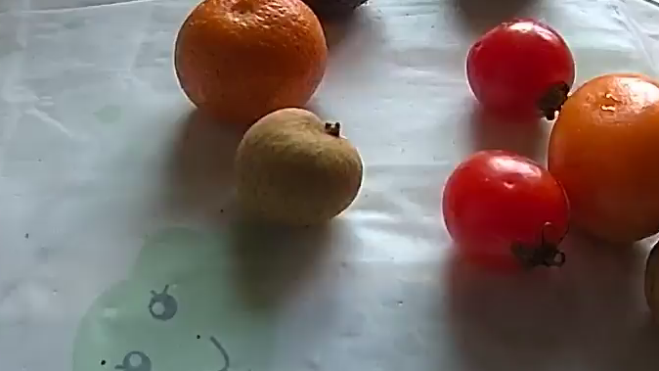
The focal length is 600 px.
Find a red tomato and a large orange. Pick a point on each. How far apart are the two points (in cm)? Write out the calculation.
Red tomato: at (505, 207), depth ~ 11.7 cm
Large orange: at (624, 140), depth ~ 11.5 cm
Difference in the image plane ~ 3.0 cm
Depth difference = 11.7 - 11.5 = 0.2 cm
Straight-line distance = sqrt(difference in the image plane**2 + depth difference**2) = sqrt(3.0**2 + 0.2**2) = 3.0 cm
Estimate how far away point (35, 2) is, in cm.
20.3
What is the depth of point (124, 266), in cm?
13.3
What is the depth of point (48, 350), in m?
0.12
